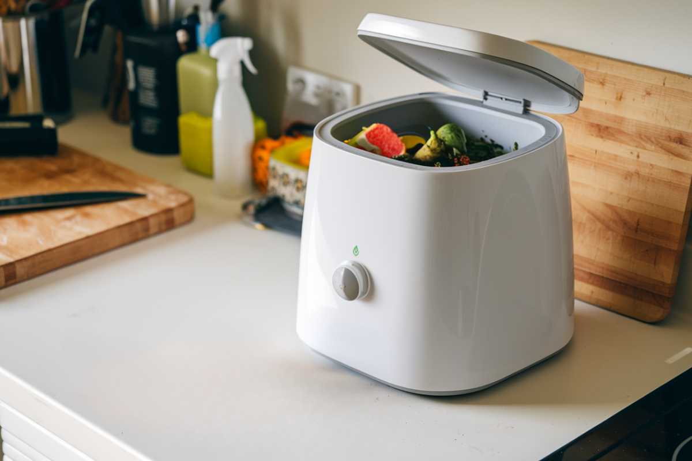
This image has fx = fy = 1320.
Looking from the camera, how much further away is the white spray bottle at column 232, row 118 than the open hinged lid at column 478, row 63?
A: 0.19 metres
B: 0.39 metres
B
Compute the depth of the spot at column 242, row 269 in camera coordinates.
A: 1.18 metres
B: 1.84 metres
B
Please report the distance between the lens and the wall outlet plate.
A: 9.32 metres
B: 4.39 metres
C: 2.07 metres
C
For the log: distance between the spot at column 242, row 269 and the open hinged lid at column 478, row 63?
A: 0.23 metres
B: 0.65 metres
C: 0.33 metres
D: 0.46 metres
D
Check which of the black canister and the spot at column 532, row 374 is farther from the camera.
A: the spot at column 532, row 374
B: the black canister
B
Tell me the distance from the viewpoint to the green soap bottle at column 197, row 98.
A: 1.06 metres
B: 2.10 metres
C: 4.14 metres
B
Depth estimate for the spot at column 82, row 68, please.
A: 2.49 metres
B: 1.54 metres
A
